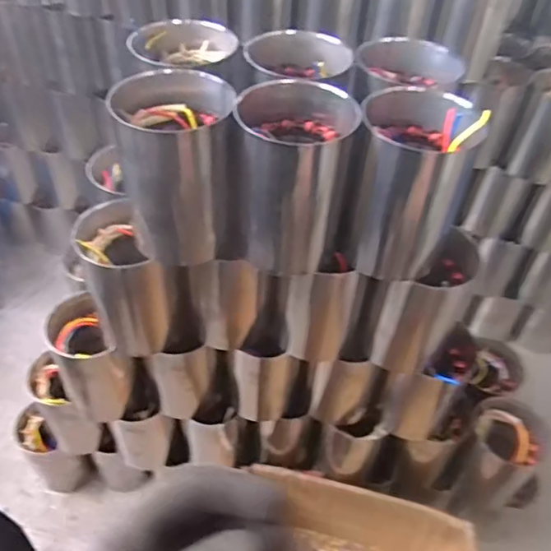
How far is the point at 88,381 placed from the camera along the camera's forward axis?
23.53 inches

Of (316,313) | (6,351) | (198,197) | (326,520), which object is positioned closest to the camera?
(198,197)

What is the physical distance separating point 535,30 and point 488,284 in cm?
44.1

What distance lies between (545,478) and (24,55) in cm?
114.2

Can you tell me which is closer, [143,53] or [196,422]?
[143,53]

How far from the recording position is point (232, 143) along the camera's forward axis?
1.327 feet

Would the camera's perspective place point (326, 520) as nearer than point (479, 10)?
No

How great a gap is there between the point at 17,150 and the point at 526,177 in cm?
85.6

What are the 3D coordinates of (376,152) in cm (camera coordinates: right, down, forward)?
(7.4, -9.1, 40.6)

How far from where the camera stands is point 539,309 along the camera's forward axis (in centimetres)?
99.0

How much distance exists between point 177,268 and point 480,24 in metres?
0.489

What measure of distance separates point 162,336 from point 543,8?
33.03 inches

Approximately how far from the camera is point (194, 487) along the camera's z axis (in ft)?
0.895

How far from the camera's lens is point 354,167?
16.43 inches

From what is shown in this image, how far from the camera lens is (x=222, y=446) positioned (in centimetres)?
70.3

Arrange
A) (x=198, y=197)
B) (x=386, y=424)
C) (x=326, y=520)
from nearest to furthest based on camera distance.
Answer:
(x=198, y=197) → (x=386, y=424) → (x=326, y=520)

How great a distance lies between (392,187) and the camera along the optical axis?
425 mm

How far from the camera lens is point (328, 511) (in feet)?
2.495

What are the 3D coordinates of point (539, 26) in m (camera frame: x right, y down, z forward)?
(0.449, -0.423, 0.935)

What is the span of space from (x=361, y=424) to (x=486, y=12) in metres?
0.525

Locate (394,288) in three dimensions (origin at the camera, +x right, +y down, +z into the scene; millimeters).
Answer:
(109, 12, 506)

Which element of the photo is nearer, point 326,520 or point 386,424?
point 386,424

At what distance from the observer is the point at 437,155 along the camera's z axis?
398 millimetres
